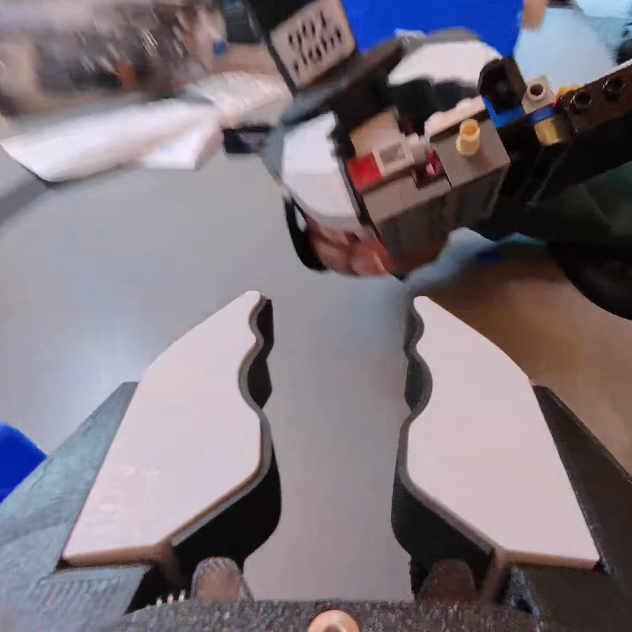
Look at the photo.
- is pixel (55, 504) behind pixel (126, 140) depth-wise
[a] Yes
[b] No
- [b] No
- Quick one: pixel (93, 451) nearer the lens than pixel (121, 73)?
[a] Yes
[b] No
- [a] Yes
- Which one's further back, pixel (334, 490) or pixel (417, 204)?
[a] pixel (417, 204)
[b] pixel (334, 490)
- [b] pixel (334, 490)
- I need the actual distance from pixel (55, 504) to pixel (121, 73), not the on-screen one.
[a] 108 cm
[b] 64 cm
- [b] 64 cm
